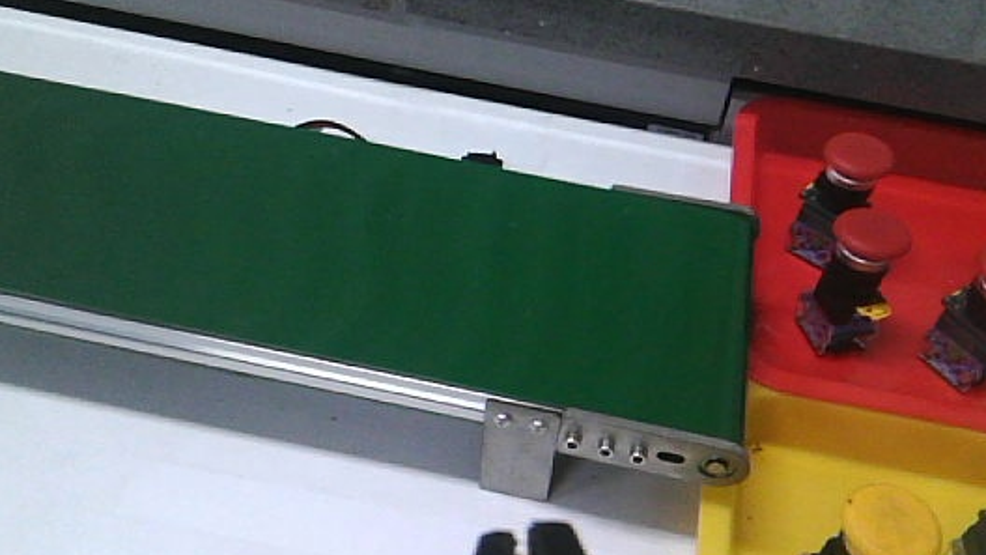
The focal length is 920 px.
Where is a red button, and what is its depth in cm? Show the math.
Pixel: (861, 156)
Edge pixels: (826, 146), (892, 168)
Size in pixels = √((892 − 826)² + (168 − 146)²) = 70 px
Physical size ≈ 3.6 cm
Distance = focal length × physical size / size in pixels = 920 × 3.6 / 70 = 47.3 cm
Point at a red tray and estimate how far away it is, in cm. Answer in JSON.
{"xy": [968, 191], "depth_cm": 61.1}
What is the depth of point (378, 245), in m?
0.443
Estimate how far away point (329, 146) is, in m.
0.486
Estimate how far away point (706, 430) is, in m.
0.386
